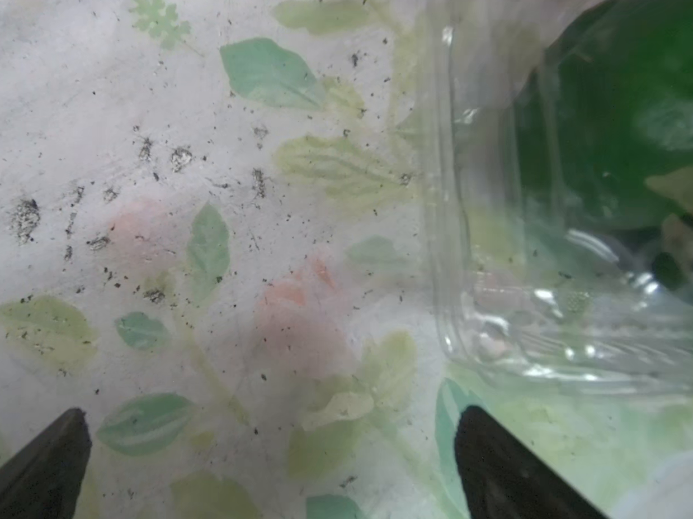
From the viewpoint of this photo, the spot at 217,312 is 0.15 m away.
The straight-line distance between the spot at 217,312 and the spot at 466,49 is 0.15 m.
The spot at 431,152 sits 0.17 m from the camera.
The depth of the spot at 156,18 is 0.15 m.
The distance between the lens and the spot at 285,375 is 0.15 m.
